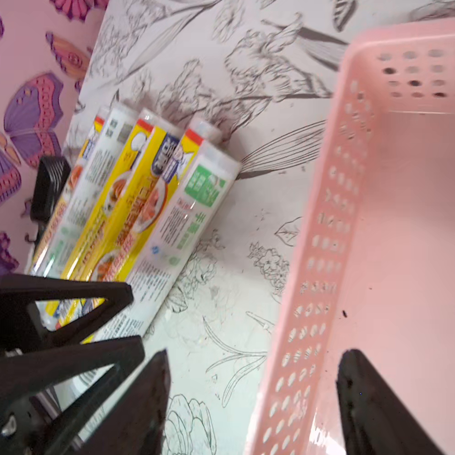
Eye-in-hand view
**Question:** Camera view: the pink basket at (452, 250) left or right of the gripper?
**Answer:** right

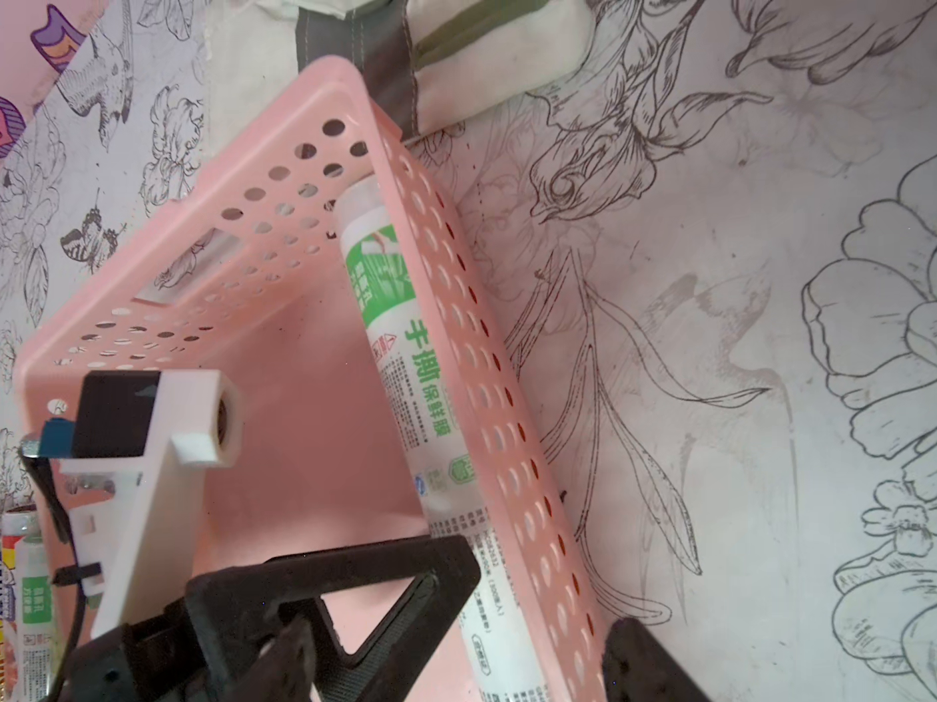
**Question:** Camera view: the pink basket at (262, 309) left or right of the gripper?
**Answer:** left

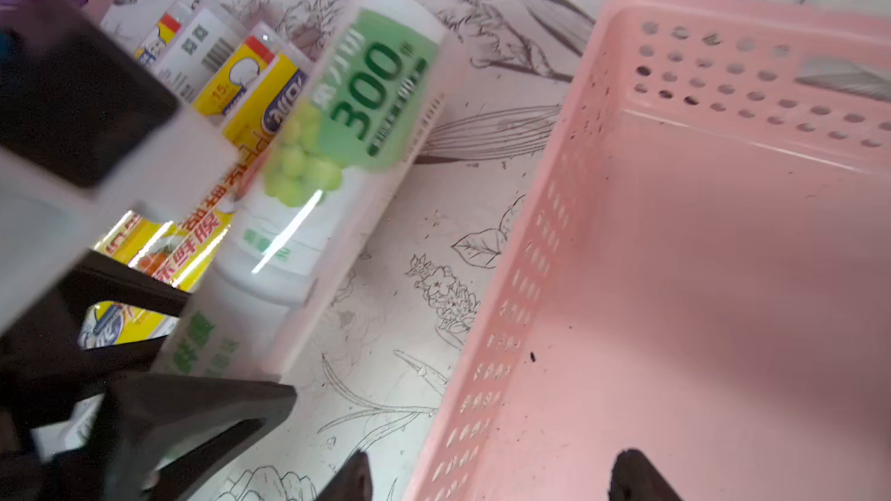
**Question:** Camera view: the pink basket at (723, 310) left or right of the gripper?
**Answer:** right

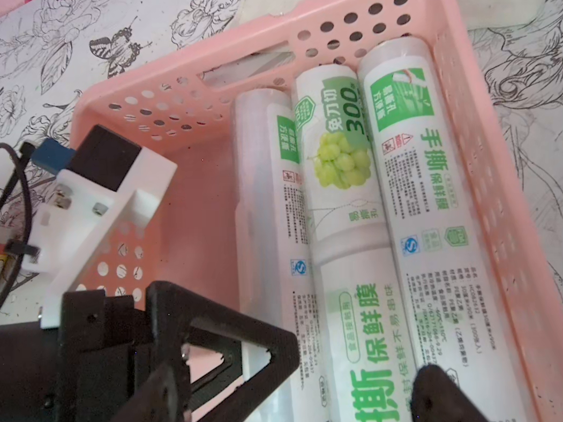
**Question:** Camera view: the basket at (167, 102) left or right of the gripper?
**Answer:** left

